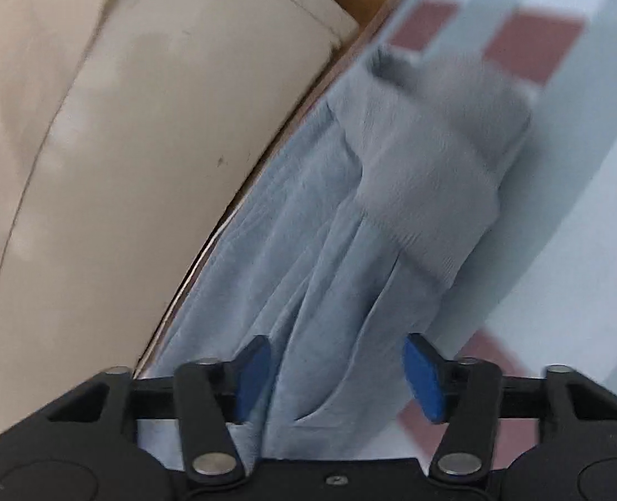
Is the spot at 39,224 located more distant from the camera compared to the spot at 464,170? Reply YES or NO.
YES
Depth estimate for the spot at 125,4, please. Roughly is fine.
33 cm
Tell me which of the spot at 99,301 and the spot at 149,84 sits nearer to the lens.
the spot at 149,84
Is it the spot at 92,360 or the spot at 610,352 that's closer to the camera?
the spot at 610,352
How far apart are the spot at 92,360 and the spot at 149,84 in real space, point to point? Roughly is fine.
38 cm
